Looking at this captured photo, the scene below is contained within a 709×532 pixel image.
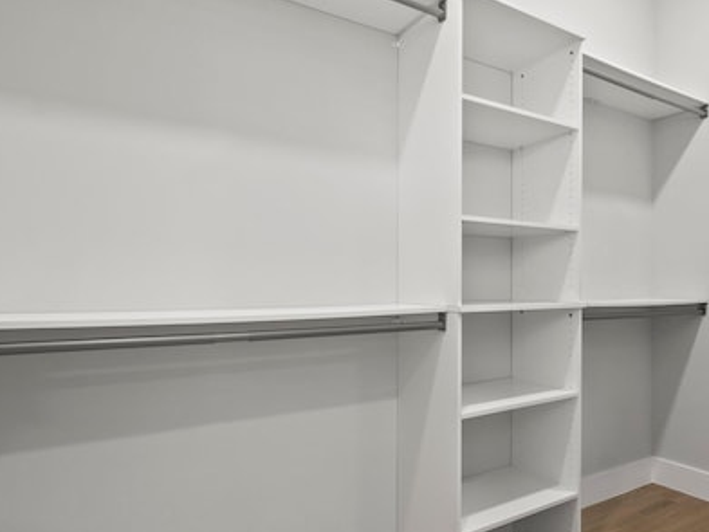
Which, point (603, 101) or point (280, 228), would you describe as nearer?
point (280, 228)

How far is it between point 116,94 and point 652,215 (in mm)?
2635

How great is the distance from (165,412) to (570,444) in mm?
1456

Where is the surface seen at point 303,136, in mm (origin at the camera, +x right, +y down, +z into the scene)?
(-163, -435, 1673)

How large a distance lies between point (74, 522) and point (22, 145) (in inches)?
39.1

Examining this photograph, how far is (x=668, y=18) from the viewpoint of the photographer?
8.58 feet

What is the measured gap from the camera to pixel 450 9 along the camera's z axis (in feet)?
5.25

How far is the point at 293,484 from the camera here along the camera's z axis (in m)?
1.62

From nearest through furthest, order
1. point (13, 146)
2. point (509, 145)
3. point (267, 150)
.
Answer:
point (13, 146) → point (267, 150) → point (509, 145)

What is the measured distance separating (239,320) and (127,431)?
19.2 inches

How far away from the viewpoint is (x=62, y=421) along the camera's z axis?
4.36 ft

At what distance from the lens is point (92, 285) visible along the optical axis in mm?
1370

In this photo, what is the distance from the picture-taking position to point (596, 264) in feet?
7.93

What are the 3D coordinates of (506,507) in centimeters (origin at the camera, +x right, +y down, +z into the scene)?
(55, 87, 169)

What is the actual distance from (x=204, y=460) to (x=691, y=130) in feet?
9.12

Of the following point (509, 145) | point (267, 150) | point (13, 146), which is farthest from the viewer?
point (509, 145)

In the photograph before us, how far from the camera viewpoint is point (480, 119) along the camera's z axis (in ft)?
5.82

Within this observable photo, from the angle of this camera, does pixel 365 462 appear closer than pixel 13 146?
No

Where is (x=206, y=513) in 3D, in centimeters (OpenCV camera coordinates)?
(-44, 75, 149)

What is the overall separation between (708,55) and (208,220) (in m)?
2.63

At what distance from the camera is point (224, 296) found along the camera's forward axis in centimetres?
153

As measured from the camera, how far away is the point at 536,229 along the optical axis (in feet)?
5.99
